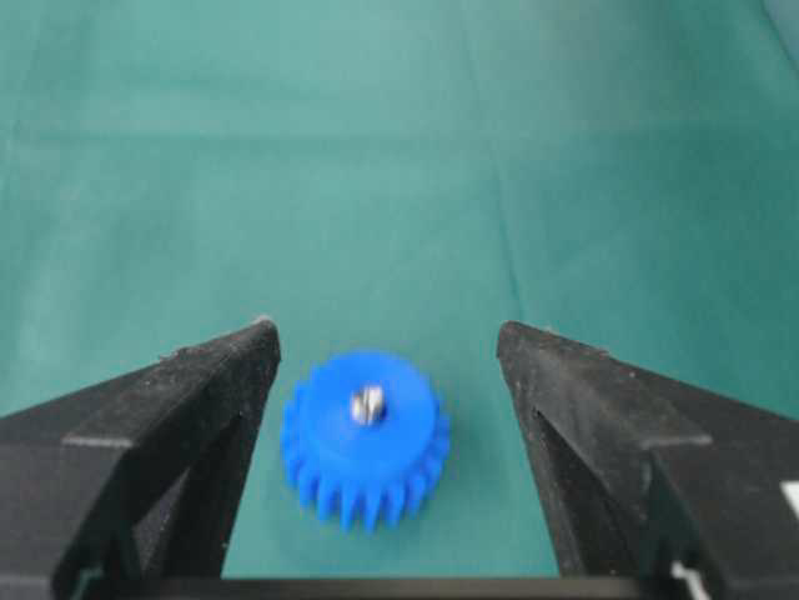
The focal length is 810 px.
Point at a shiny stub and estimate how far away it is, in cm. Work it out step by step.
Pixel: (367, 404)
Edge pixels: (367, 385), (367, 425)
Size in pixels = 425 - 385 = 40 px
Physical size ≈ 1.5 cm
Depth = focal length × physical size / size in pixels = 810 × 1.5 / 40 = 30.4 cm
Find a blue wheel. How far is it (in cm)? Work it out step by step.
Pixel: (365, 436)
Edge pixels: (364, 351), (364, 529)
Size in pixels = 529 - 351 = 178 px
Physical size ≈ 6.9 cm
Depth = focal length × physical size / size in pixels = 810 × 6.9 / 178 = 31.4 cm
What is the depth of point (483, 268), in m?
0.384
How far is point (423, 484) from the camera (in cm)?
29.8
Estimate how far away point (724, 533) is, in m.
0.072
